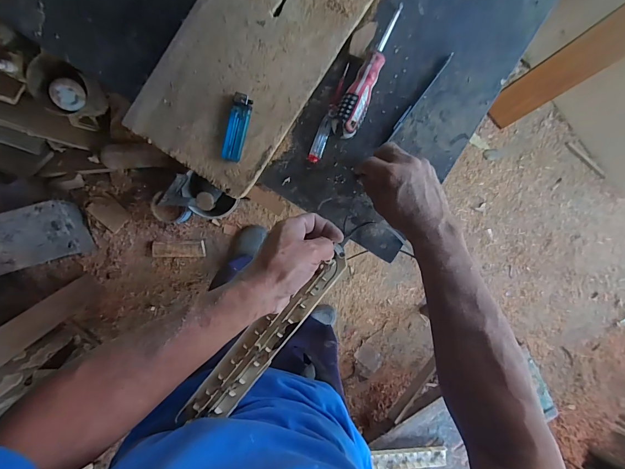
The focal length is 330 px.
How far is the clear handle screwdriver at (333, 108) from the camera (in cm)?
42.8
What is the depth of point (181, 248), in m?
1.218
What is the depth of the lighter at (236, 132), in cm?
40.8
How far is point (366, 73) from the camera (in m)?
0.403
